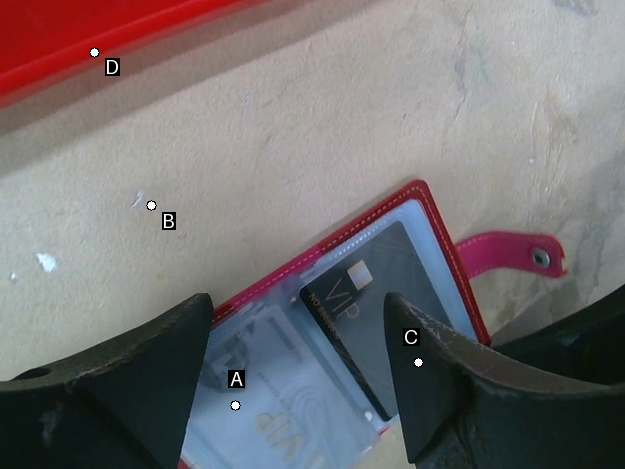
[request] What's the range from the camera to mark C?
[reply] 10.1 centimeters
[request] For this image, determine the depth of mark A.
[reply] 15.6 centimeters
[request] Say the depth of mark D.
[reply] 9.9 centimeters
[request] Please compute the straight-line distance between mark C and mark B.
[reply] 10.6 centimeters
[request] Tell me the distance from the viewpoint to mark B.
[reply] 13.9 centimeters
